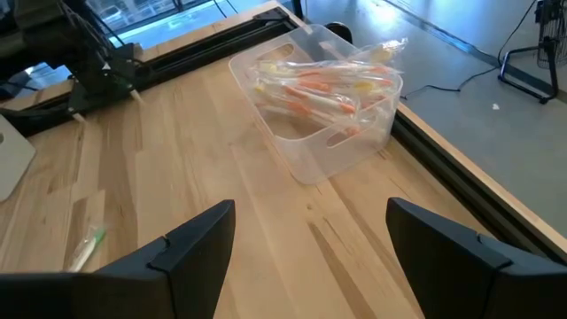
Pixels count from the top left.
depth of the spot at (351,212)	29.0 centimeters
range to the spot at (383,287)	23.9 centimeters
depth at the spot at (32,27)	41.8 centimeters
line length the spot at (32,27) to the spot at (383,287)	57.6 centimeters
